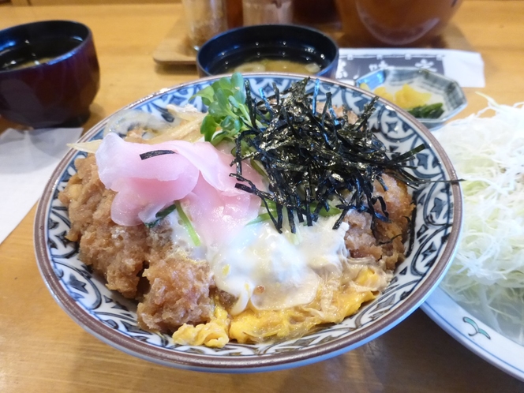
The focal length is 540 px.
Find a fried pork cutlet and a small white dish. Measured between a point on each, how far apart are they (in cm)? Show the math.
Fried pork cutlet: at (178, 272), depth ~ 21.6 cm
Small white dish: at (421, 85), depth ~ 40.8 cm
Offset across the image ~ 19.0 cm
Depth offset = 40.8 - 21.6 = 19.2 cm
Distance = sqrt(offset across the image**2 + depth offset**2) = sqrt(19.0**2 + 19.2**2) = 27.0 cm
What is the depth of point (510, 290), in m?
0.29
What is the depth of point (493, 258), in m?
0.29
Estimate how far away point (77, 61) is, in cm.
36.0
